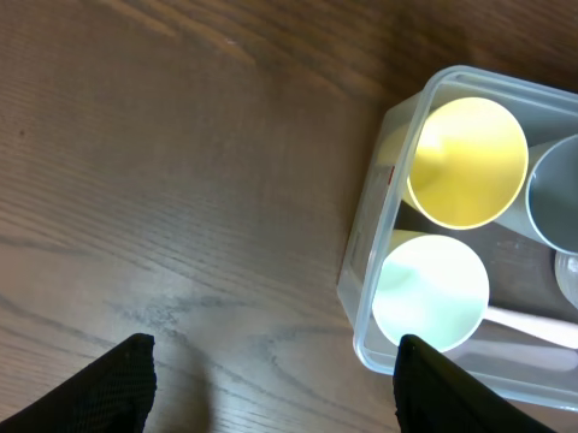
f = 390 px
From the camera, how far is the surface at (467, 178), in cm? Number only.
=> 27.4
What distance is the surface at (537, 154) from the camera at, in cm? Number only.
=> 25.3
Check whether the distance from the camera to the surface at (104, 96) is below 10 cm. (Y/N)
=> N.
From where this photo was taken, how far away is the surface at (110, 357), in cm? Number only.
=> 7.6
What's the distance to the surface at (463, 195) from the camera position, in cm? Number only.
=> 27.1
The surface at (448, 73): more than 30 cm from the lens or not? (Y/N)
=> N.
